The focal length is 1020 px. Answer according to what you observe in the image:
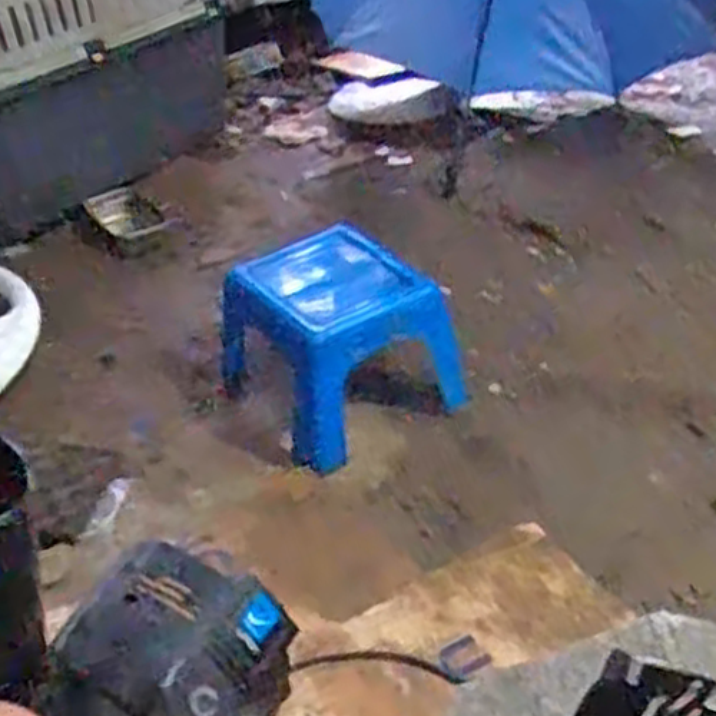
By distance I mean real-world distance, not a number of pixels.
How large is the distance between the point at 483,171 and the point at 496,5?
45.7 cm

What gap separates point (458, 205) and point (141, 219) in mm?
652

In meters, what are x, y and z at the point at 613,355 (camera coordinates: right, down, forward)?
(0.369, -0.003, 1.488)

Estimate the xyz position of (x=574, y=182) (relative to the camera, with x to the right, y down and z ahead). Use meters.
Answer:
(0.464, -0.375, 2.198)

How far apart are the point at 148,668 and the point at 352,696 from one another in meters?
0.259

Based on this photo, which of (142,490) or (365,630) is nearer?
(365,630)

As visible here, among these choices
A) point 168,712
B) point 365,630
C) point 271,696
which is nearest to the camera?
point 168,712

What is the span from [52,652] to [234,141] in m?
1.504

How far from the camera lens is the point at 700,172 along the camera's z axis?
2120 mm

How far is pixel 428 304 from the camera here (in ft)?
4.858

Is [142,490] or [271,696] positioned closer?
[271,696]

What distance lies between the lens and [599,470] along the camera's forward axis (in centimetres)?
142.1

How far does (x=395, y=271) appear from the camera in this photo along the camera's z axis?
1.483 meters

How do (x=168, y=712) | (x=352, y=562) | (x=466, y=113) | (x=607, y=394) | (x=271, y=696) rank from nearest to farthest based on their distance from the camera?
(x=168, y=712) → (x=271, y=696) → (x=352, y=562) → (x=607, y=394) → (x=466, y=113)

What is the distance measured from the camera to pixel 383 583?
130.7 centimetres

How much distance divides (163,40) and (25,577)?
1.449 m

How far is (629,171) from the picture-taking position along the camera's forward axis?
7.159ft

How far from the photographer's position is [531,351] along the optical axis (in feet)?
4.970

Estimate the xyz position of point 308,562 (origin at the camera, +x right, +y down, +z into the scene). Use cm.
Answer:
(-6.4, 26.2, 131.6)

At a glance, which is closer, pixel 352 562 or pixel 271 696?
pixel 271 696

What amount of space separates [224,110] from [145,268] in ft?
1.902

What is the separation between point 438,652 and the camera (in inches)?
45.10

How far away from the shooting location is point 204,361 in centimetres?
160.2
